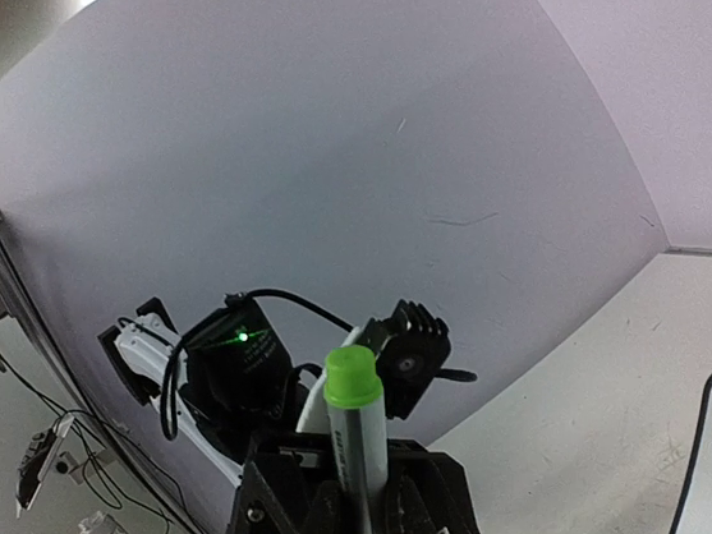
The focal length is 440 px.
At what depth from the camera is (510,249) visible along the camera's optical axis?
70.1 centimetres

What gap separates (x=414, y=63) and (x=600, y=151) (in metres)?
0.378

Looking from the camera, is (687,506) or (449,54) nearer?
(687,506)

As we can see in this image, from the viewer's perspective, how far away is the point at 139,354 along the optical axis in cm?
42.3

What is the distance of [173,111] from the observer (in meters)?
0.623

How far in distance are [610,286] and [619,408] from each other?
332mm

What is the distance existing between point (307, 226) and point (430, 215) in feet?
0.628

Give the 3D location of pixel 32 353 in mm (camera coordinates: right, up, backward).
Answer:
(-641, -166, -700)

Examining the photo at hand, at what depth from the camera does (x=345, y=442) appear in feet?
0.260

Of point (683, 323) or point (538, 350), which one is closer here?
point (683, 323)

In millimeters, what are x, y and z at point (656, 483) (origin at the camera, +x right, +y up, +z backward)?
(302, -217, -334)

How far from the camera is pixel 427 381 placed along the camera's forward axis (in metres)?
0.194

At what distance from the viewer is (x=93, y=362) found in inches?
24.82

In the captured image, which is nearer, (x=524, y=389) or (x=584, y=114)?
(x=524, y=389)

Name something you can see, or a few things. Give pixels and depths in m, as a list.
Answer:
- marker [353,442]: 0.079 m

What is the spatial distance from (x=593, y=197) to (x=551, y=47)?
28.9 cm

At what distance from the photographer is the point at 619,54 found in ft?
1.941

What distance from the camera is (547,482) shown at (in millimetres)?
443
